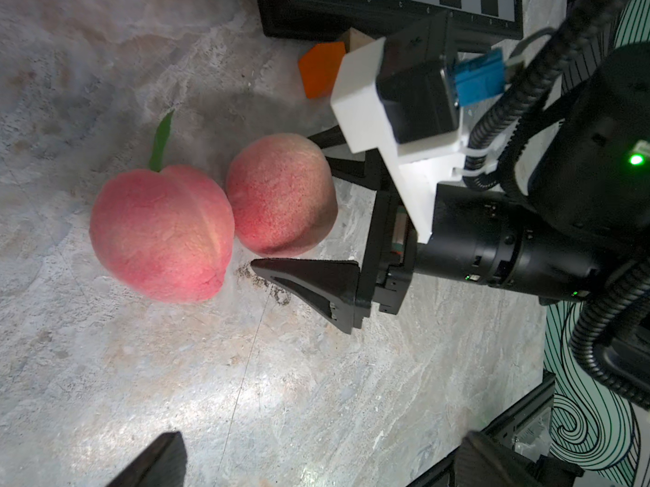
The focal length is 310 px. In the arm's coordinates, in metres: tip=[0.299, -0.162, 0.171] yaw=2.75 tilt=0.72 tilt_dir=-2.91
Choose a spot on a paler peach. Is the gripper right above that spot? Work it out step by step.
Paler peach: pixel (281, 194)
Spot straight below the gripper: (187, 328)
Gap right in the image ≈ 0.044 m
Gap up in the image ≈ 0.087 m
Image right, in the arm's axes = (cos(yaw), sin(yaw)) = (cos(2.75), sin(2.75)) = (-0.924, 0.382)
Image up, in the arm's axes = (-sin(yaw), cos(yaw)) = (-0.382, -0.924)
Move = gap right · image right + gap up · image up = 0.044 · (-0.924, 0.382) + 0.087 · (-0.382, -0.924) = (-0.074, -0.064) m
New position = tip + move = (0.299, -0.162) + (-0.074, -0.064) = (0.225, -0.226) m
Length of the move = √((-0.074)² + (-0.064)²) = 0.098 m
Lined up (within 0.02 m)? 0.098 ≥ 0.02, so no
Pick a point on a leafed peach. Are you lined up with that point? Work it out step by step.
Leafed peach: pixel (161, 233)
Spot straight below the gripper: (187, 328)
Gap right in the image ≈ -0.025 m
Gap up in the image ≈ 0.063 m
Image right, in the arm's axes = (cos(yaw), sin(yaw)) = (cos(2.75), sin(2.75)) = (-0.924, 0.382)
Image up, in the arm's axes = (-sin(yaw), cos(yaw)) = (-0.382, -0.924)
Move = gap right · image right + gap up · image up = -0.025 · (-0.924, 0.382) + 0.063 · (-0.382, -0.924) = (-0.001, -0.068) m
New position = tip + move = (0.299, -0.162) + (-0.001, -0.068) = (0.298, -0.230) m
Length of the move = √((-0.001)² + (-0.068)²) = 0.068 m
Lined up (within 0.02 m)? 0.068 ≥ 0.02, so no
